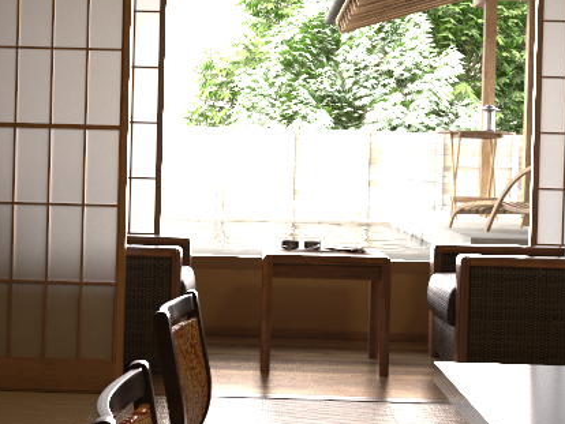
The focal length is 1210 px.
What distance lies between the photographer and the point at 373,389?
481 centimetres

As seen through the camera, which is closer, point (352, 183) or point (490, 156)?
point (490, 156)

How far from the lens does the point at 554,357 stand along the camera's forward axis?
4.93 metres

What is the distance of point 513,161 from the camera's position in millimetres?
12318

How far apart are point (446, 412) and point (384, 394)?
1.18 feet

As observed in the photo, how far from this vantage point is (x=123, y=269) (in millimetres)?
4549

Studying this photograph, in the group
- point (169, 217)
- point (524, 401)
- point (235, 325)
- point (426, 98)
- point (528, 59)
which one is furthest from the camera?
point (426, 98)

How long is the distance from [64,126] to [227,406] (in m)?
1.21

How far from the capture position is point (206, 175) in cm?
1229

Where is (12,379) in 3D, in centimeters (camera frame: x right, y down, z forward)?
(-102, 63, 456)

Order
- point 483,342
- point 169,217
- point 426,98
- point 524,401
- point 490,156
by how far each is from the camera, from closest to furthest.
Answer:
1. point 524,401
2. point 483,342
3. point 490,156
4. point 169,217
5. point 426,98

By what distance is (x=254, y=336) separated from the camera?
6204mm

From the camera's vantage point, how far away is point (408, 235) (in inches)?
387

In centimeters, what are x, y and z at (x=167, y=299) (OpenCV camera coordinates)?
(-47, 35, 489)

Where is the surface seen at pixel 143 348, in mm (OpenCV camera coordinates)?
(-562, 552, 4894)

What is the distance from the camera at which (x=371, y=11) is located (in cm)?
1012

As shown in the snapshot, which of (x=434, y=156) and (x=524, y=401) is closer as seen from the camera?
(x=524, y=401)

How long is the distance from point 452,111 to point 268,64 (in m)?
2.91

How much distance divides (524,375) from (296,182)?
30.4 feet

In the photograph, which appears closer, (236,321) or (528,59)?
(236,321)

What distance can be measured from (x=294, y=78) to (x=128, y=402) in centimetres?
1534

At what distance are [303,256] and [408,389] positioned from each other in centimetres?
71

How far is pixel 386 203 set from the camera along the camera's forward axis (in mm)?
12338
